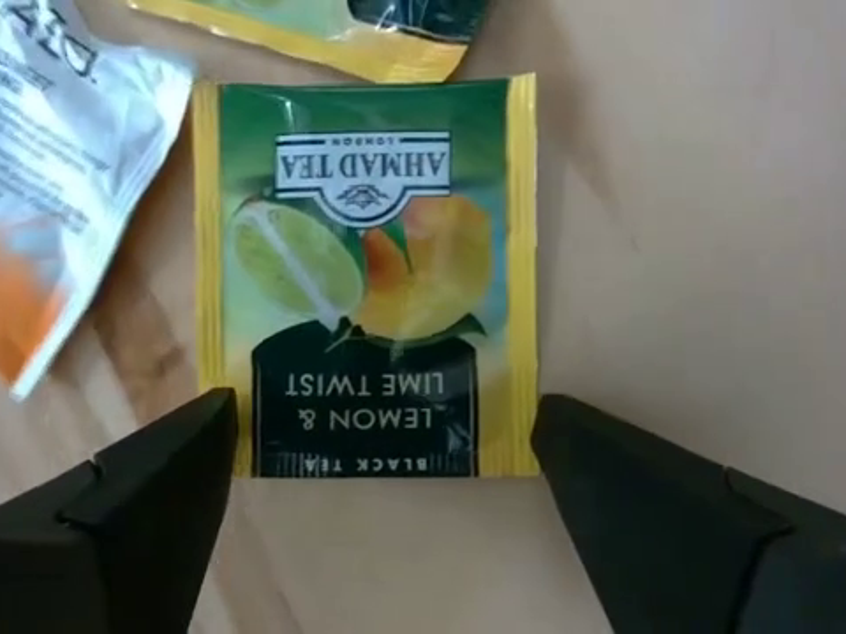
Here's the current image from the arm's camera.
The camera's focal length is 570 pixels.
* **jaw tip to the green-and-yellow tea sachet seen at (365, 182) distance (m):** 0.045
